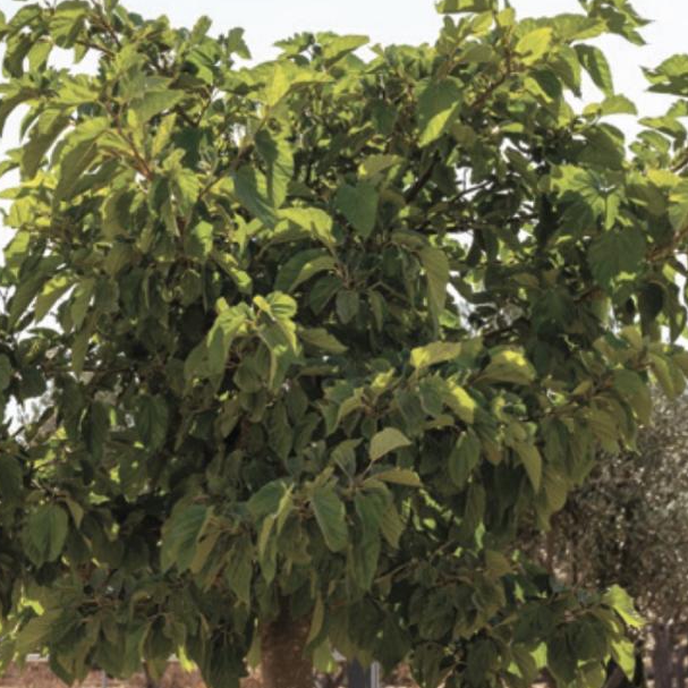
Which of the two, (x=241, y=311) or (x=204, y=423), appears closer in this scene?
(x=241, y=311)

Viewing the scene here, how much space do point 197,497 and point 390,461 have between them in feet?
1.84

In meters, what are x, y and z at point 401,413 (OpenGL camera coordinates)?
(0.15, -0.18, -4.21)

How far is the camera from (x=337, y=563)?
4.38 metres

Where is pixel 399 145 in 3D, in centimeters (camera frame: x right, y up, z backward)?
(18, 63, -528)

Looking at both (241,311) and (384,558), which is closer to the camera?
(241,311)

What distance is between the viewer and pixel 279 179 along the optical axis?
14.7ft

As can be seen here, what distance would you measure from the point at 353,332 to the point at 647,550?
12623mm

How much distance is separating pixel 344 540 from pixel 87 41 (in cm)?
201

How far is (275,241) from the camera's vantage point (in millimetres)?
4736

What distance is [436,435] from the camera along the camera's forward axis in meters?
4.62

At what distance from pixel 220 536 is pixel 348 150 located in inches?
59.9

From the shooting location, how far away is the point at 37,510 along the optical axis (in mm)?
4889

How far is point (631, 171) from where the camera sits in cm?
518

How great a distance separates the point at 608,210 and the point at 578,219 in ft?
0.33

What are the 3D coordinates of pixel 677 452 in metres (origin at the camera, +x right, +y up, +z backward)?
(3.51, -1.15, -17.50)

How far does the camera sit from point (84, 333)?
4.69 m

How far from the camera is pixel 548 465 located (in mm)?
4839

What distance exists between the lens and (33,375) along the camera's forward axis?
5.11 m

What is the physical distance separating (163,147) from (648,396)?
5.21 ft
